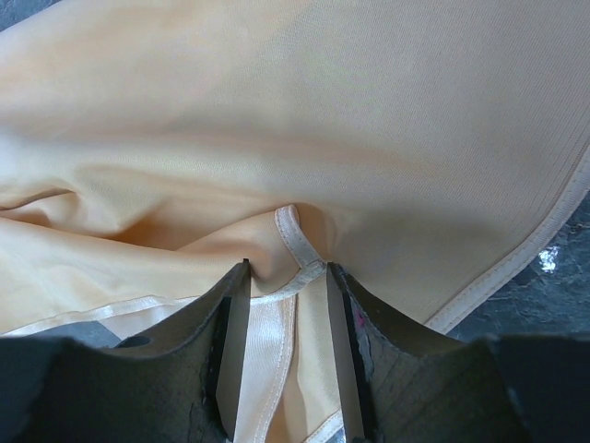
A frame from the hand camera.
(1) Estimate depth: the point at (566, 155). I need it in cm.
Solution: approx. 10.4 centimeters
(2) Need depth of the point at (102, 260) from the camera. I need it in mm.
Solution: approx. 202 millimeters
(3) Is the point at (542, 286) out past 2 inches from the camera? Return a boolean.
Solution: true
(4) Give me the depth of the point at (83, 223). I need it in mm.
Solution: approx. 212 millimeters
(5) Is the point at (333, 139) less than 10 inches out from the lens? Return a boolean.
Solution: true
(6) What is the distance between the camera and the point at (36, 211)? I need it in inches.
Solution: approx. 8.9 inches
